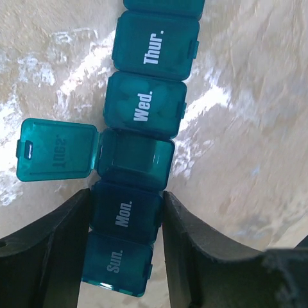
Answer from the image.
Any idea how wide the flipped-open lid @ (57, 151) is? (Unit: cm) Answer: Roughly 4.1 cm
